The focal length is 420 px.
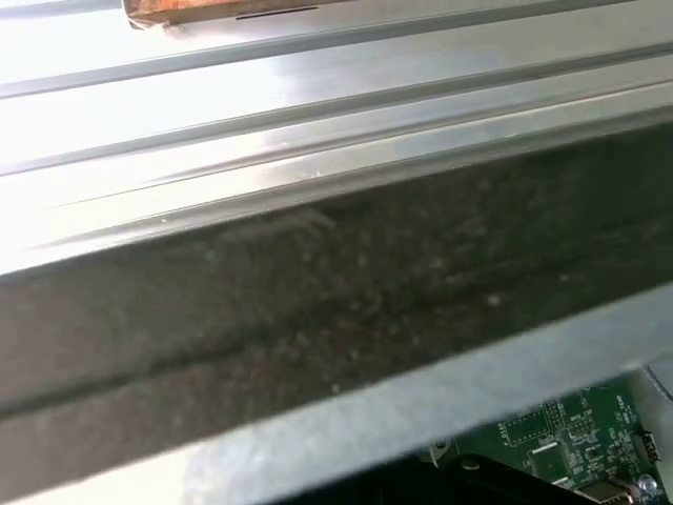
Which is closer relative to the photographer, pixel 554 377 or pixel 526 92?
pixel 554 377

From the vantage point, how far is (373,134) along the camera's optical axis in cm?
21.7

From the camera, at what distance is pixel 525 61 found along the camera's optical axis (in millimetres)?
237

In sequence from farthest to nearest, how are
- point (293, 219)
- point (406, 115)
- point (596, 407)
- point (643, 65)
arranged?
point (643, 65), point (406, 115), point (596, 407), point (293, 219)

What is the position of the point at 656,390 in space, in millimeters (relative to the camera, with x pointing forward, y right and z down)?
(187, 146, 61)

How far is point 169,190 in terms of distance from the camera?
19.8 centimetres

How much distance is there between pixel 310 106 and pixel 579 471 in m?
0.214

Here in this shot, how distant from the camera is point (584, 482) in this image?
0.182m

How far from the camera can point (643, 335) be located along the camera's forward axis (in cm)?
3.2

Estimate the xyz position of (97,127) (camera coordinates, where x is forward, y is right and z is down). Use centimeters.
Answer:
(19.8, -11.5, -6.2)

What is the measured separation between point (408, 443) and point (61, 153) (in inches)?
8.69

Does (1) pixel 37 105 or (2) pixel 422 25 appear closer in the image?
(1) pixel 37 105

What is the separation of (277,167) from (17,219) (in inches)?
4.74

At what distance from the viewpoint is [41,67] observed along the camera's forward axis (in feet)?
0.651

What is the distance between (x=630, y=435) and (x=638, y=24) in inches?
9.43

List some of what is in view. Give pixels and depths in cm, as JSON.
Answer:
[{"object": "ribbed metal table", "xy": [317, 95], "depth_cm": 21.6}]

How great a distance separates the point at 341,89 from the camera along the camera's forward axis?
0.219m

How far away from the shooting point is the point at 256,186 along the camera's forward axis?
0.205 m
